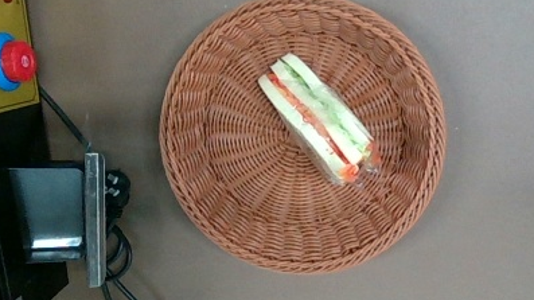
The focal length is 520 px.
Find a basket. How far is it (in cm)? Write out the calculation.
Position in the image: (210, 186)
Edges: (159, 133), (445, 133)
Apparent size = 445 - 159 = 286 px
True size ≈ 29.2 cm
Distance from the camera = focal length · true size / apparent size = 520 · 29.2 / 286 = 53.1 cm
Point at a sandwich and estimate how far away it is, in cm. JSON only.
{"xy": [318, 120], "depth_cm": 48.1}
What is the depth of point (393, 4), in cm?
54.4
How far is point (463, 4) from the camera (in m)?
0.54
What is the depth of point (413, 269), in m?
0.62
